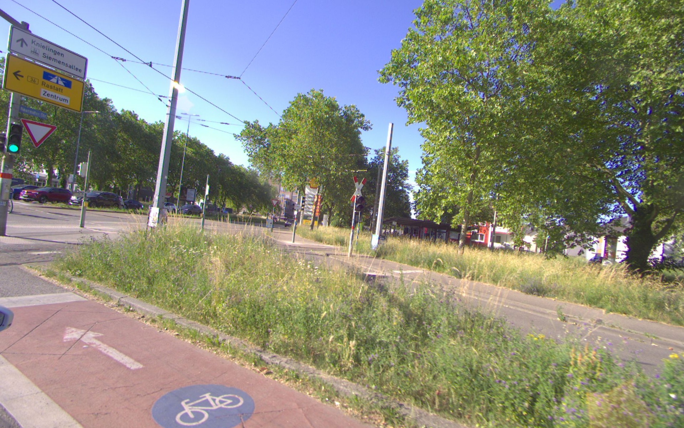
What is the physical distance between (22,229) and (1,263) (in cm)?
797

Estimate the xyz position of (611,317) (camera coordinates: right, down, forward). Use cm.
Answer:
(698, 235, 917)

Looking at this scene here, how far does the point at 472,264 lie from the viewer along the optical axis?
1418 centimetres

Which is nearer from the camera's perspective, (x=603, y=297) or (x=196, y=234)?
(x=196, y=234)

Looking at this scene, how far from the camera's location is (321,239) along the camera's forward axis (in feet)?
99.6

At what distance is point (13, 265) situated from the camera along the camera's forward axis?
681cm

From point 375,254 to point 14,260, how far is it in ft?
45.8

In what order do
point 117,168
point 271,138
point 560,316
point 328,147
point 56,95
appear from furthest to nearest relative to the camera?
point 117,168 → point 271,138 → point 328,147 → point 56,95 → point 560,316

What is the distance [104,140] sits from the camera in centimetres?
5612

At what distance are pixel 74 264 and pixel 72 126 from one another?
179 ft

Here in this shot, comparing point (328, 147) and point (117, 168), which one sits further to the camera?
point (117, 168)

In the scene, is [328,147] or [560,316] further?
[328,147]

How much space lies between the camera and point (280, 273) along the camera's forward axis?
661 cm

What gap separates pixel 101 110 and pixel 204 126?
4529 centimetres

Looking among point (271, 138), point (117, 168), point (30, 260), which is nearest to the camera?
point (30, 260)

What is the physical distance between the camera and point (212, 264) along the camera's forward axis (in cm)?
660

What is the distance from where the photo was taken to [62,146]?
4814cm

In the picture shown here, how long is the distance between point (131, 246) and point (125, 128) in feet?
204

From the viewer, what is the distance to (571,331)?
7633 millimetres

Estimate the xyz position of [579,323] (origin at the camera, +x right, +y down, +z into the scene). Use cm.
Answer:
(565, 230, 843)

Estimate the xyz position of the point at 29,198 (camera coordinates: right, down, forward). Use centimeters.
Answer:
(-2684, -207, 3002)

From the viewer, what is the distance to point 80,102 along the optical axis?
11.5 metres

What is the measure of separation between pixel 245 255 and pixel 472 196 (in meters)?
14.2
